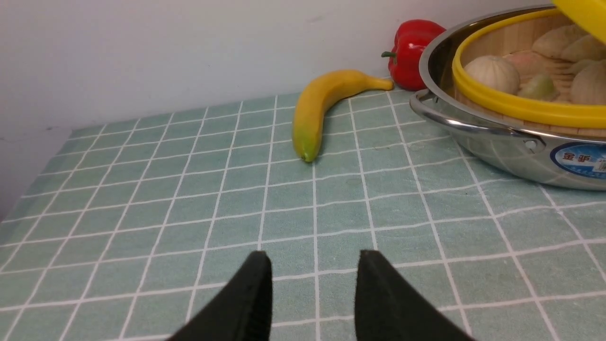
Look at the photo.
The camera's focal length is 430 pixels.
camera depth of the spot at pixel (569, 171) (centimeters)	31.2
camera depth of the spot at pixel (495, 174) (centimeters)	37.0
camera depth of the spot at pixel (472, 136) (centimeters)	32.7
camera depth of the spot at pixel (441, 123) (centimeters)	33.2
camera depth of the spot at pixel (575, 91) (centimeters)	35.0
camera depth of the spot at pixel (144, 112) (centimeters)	56.1
